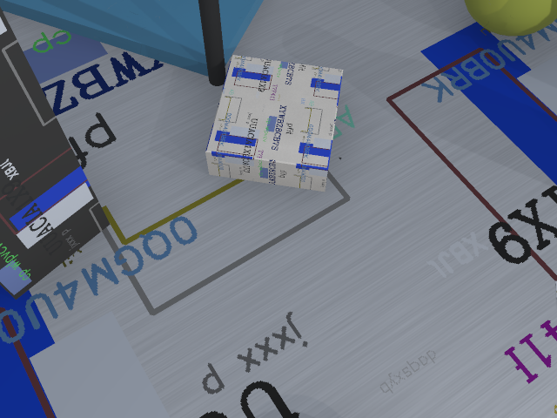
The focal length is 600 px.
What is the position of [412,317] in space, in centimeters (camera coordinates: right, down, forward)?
(7.8, 6.4, 35.3)

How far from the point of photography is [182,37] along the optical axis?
0.441 metres

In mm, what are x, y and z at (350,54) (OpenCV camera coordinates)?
(54, -116, 452)

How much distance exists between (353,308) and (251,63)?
0.585 feet

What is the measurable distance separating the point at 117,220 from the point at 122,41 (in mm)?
146

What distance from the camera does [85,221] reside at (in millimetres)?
358

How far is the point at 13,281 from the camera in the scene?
1.121 ft

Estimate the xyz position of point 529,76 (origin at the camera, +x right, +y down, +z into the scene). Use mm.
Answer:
(185, -98, 444)

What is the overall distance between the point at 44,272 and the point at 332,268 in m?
0.173

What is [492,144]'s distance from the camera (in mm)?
414

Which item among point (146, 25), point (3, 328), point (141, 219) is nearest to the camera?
point (3, 328)

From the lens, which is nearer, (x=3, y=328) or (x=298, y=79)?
(x=3, y=328)

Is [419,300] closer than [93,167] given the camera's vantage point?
Yes

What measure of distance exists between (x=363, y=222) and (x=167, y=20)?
0.213 meters

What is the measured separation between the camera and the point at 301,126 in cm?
38.4

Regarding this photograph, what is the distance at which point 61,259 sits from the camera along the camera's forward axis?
36.3 centimetres

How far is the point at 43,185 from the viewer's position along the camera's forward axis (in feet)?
1.012

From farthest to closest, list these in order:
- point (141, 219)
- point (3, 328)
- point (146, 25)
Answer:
point (146, 25)
point (141, 219)
point (3, 328)

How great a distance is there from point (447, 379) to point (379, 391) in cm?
4.0

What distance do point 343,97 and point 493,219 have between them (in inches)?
5.26

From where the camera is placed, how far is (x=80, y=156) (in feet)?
1.330

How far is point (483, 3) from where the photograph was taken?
0.427 metres
